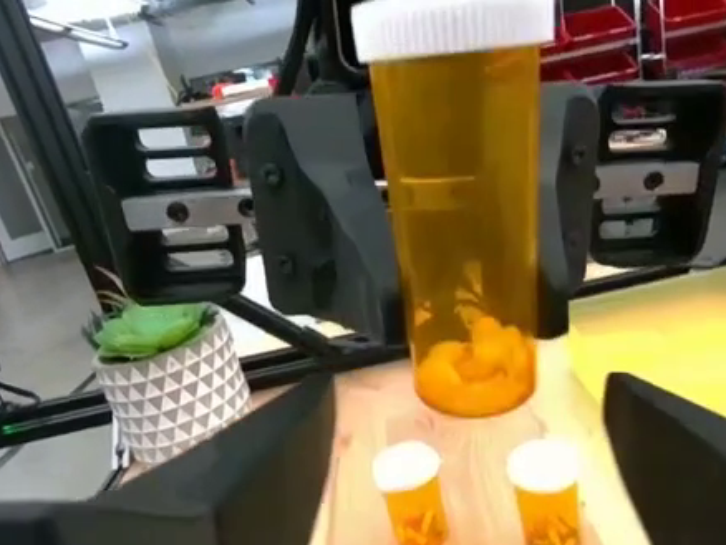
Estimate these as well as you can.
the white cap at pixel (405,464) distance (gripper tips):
11.0 in.
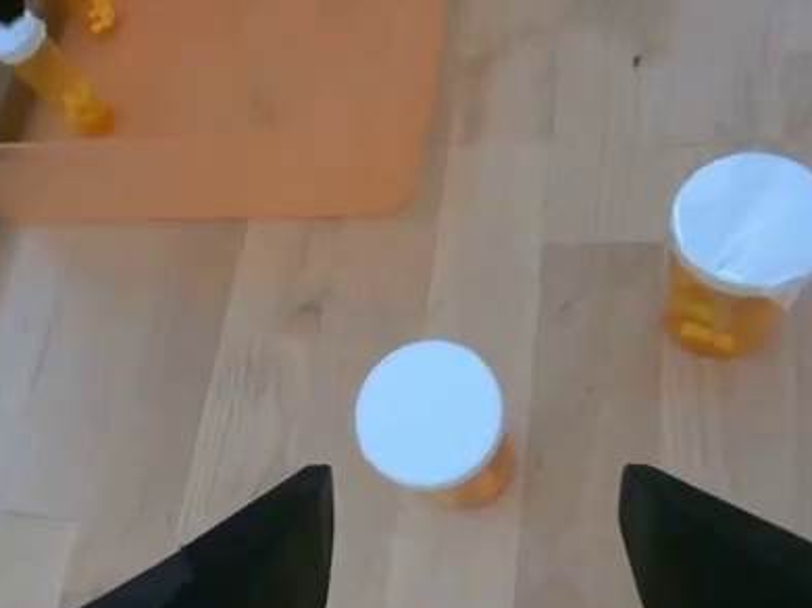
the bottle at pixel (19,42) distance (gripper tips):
12.9 in.
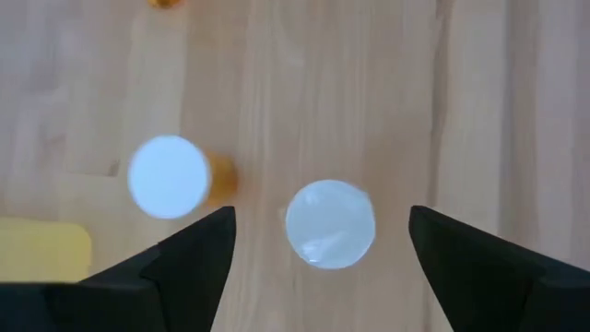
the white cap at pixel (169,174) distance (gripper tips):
3.7 in.
